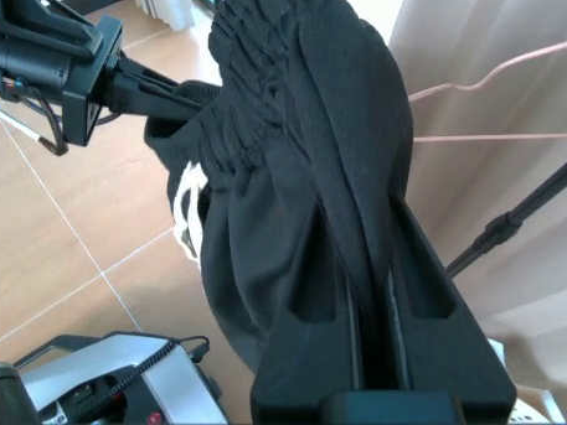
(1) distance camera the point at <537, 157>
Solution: 0.67 m
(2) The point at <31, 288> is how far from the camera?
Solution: 1.30 m
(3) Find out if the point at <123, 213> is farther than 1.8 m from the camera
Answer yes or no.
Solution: no
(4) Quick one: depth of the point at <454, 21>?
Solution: 0.73 m
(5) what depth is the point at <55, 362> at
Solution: 0.97 m
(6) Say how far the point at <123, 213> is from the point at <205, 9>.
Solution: 1.10 m
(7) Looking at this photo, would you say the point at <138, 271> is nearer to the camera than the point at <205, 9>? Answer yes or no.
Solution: yes
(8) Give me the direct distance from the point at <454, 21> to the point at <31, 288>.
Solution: 1.37 m
